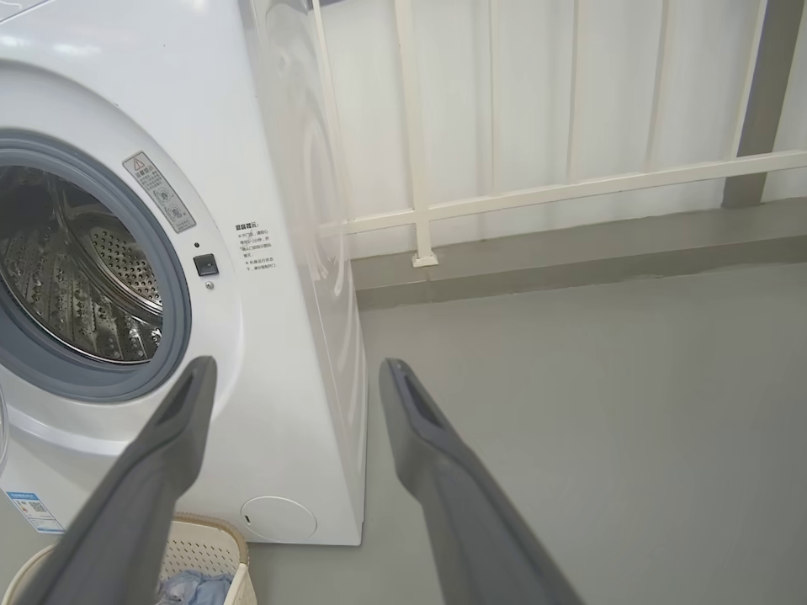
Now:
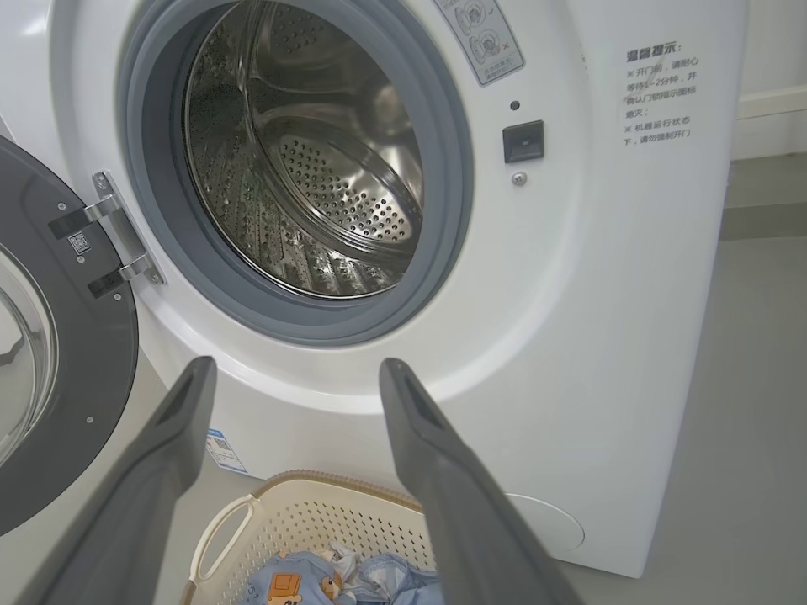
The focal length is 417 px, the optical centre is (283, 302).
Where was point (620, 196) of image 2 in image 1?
[254, 297]
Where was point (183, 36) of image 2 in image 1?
out of view
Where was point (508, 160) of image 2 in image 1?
[201, 274]
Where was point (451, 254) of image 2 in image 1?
[184, 330]
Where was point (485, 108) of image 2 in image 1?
[181, 245]
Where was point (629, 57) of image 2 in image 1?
[237, 228]
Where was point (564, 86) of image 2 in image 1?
[216, 237]
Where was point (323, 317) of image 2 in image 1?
[114, 380]
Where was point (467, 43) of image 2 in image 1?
[164, 210]
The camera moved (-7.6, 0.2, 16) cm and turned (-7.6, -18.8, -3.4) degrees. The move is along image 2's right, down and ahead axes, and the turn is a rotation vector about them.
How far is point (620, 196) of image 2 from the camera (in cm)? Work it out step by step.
Match in image 1: (254, 297)
Lens distortion: too large to triangulate
Depth by eye: about 21.5 cm
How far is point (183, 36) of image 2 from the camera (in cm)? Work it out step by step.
Match in image 1: out of view, so can't triangulate
Depth by eye: about 31.9 cm
